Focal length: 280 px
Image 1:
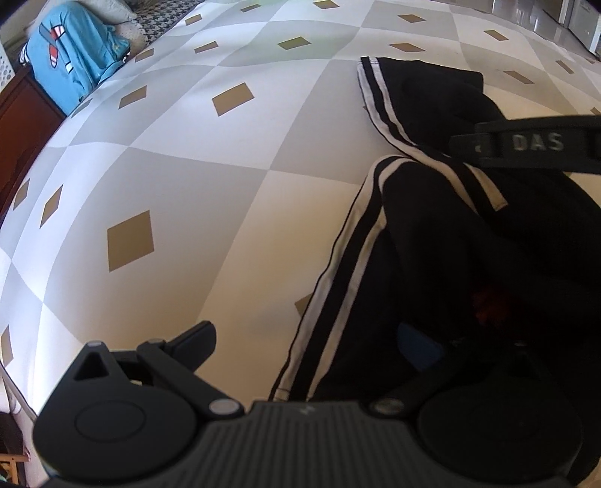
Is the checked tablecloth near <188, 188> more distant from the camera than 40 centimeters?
Nope.

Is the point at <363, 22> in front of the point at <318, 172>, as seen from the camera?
Nope.

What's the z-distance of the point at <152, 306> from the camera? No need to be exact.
17 centimeters.

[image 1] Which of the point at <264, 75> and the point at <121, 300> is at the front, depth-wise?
The point at <121, 300>.

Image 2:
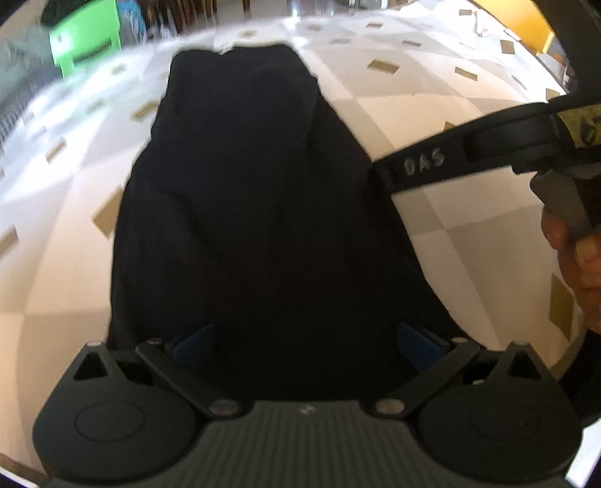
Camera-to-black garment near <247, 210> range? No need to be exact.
18 centimeters.

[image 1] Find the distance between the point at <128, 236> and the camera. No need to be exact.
19 centimeters.

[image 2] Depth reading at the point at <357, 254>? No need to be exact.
17 centimeters.

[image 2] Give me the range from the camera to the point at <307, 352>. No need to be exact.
14 centimeters.

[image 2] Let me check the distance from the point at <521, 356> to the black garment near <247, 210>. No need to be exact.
17 centimeters.

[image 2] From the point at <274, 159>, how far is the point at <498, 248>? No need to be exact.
19 centimeters.

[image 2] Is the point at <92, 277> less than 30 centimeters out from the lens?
Yep.

